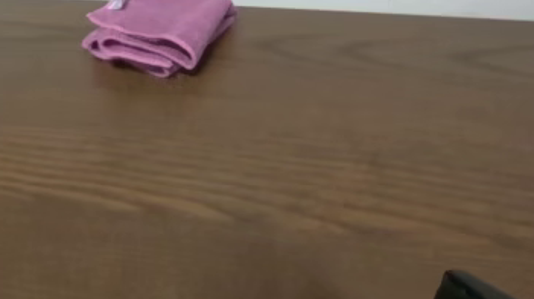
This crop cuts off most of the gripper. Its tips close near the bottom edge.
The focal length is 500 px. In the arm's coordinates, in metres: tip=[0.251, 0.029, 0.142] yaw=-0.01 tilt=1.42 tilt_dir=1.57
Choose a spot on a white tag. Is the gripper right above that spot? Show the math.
White tag: at (117, 3)
Spot straight below the gripper: below the image
Error right in the image ≈ -0.088 m
Error up in the image ≈ 0.416 m
Image right, in the arm's axes = (cos(yaw), sin(yaw)) = (cos(-0.01), sin(-0.01)) = (1.000, -0.010)
Image up, in the arm's axes = (-sin(yaw), cos(yaw)) = (0.010, 1.000)
Move = error right * image right + error up * image up = -0.088 * (1.000, -0.010) + 0.416 * (0.010, 1.000) = (-0.084, 0.417) m
New position = tip + move = (0.251, 0.029) + (-0.084, 0.417) = (0.167, 0.446) m
Length of the move = sqrt((-0.084)^2 + 0.417^2) = 0.425 m
Lined up (within 0.02 m)? 0.425 >= 0.02, so no
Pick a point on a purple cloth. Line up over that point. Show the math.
Purple cloth: at (155, 35)
Spot straight below the gripper: below the image
Error right in the image ≈ -0.046 m
Error up in the image ≈ 0.356 m
Image right, in the arm's axes = (cos(yaw), sin(yaw)) = (cos(-0.01), sin(-0.01)) = (1.000, -0.010)
Image up, in the arm's axes = (-sin(yaw), cos(yaw)) = (0.010, 1.000)
Move = error right * image right + error up * image up = -0.046 * (1.000, -0.010) + 0.356 * (0.010, 1.000) = (-0.042, 0.356) m
New position = tip + move = (0.251, 0.029) + (-0.042, 0.356) = (0.209, 0.385) m
Length of the move = sqrt((-0.042)^2 + 0.356^2) = 0.358 m
Lined up to begin with (within 0.02 m)? 0.358 >= 0.02, so no
